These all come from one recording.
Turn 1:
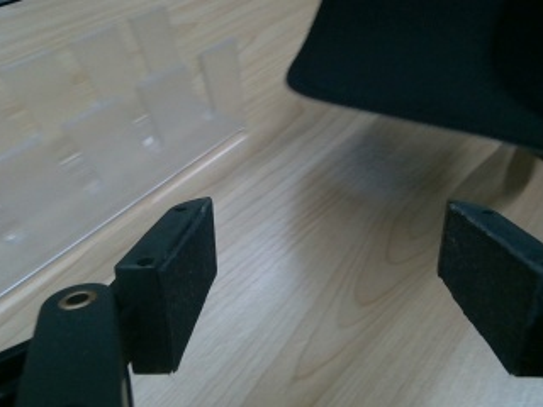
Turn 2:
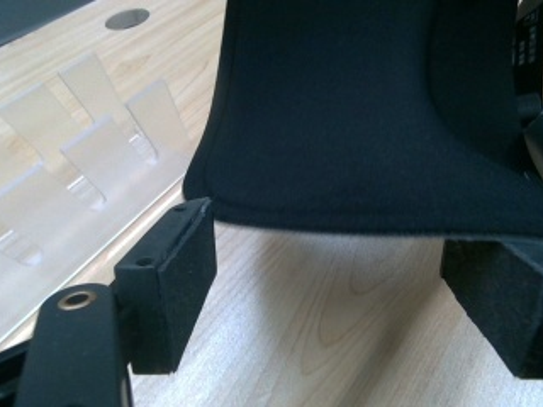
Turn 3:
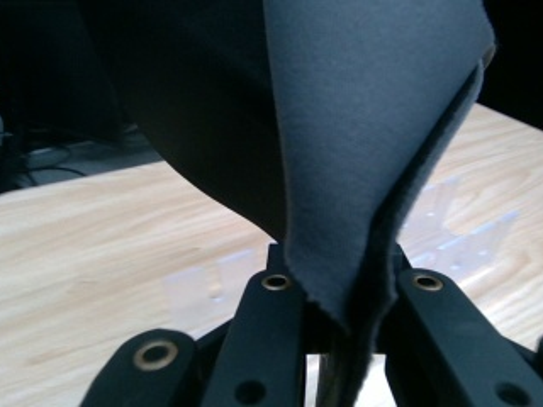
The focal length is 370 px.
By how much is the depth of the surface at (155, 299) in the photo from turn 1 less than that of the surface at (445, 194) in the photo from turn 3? 0.372 m
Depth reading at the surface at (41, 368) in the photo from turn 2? roughly 0.058 m
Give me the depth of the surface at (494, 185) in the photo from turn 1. roughly 0.336 m
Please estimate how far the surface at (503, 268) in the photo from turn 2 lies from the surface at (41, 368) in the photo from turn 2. roughly 0.092 m
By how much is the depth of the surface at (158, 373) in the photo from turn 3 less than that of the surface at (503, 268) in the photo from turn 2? 0.026 m
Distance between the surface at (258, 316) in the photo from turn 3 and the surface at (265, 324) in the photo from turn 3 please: roughly 0.003 m
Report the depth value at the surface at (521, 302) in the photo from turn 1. roughly 0.072 m
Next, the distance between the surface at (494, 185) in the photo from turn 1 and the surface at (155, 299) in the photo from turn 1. roughly 0.349 m
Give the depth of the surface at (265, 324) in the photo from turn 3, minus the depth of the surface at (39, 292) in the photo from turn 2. -0.154 m
